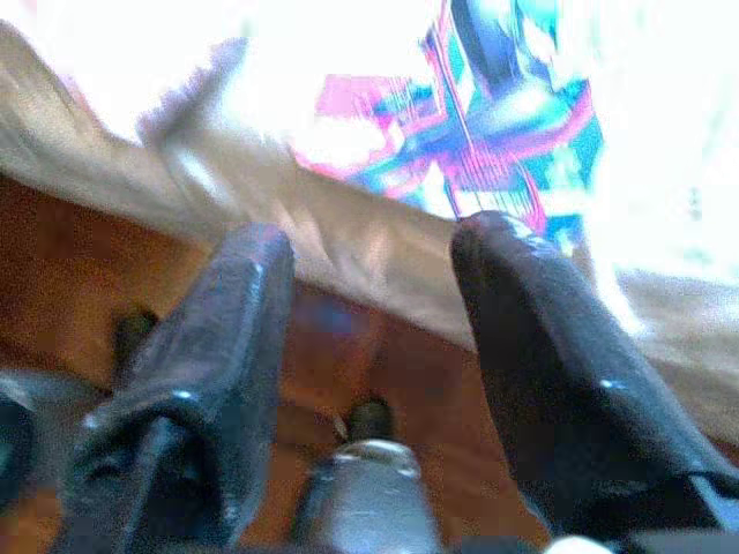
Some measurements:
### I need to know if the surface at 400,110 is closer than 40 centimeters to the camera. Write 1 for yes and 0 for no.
1

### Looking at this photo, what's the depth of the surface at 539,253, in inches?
2.8 inches

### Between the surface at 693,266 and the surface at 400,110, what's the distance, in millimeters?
177 millimeters

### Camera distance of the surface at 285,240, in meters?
0.091 meters

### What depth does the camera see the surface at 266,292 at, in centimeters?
7.0 centimeters

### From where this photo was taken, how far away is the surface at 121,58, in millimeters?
239 millimeters

